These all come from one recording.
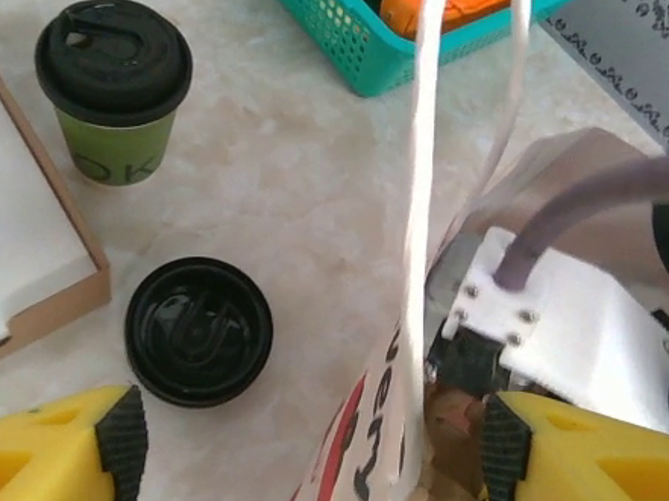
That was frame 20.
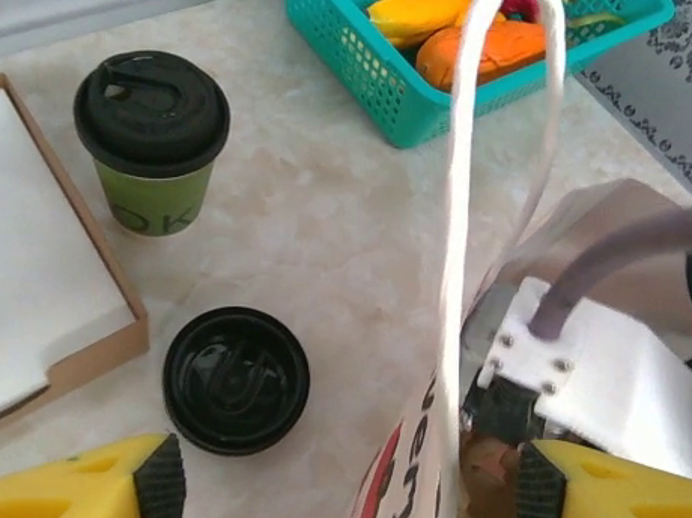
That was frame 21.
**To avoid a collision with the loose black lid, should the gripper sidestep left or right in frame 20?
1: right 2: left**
1: right

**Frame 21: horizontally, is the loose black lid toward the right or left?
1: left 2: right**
1: left

